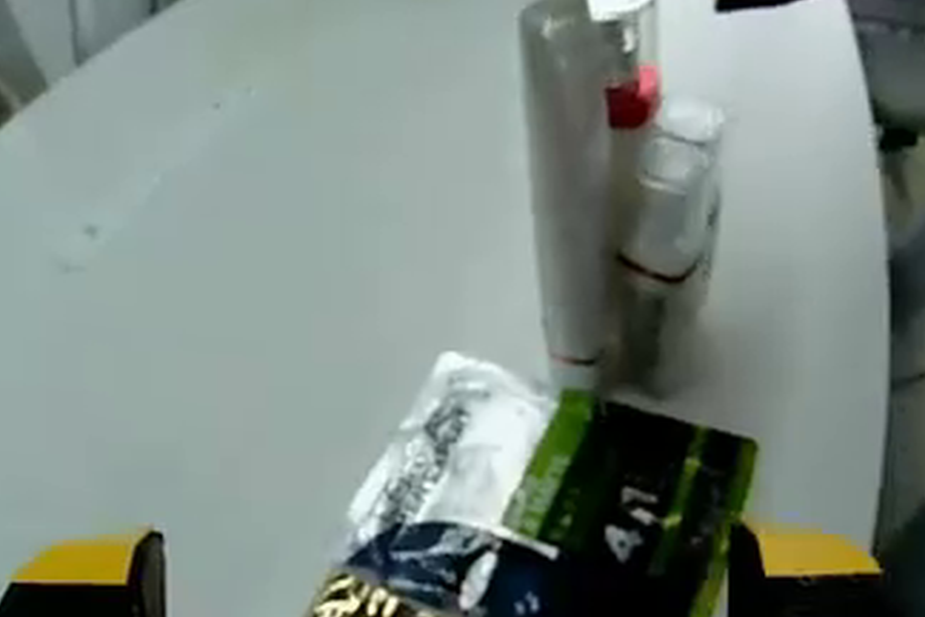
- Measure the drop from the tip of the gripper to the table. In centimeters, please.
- The tips are 12.0cm up.
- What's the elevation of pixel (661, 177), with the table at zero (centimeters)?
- It's 11.7cm up.
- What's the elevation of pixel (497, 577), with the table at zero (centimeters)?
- It's 0.0cm up.
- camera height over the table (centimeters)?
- The camera is at 24.0cm.
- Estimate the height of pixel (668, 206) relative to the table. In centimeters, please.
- It's 11.0cm up.
